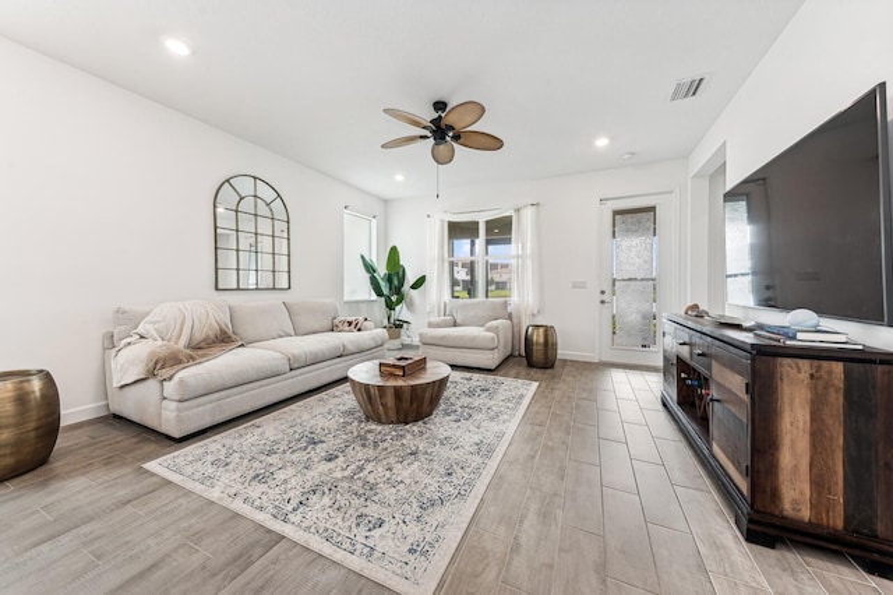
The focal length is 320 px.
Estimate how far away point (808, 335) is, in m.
1.348
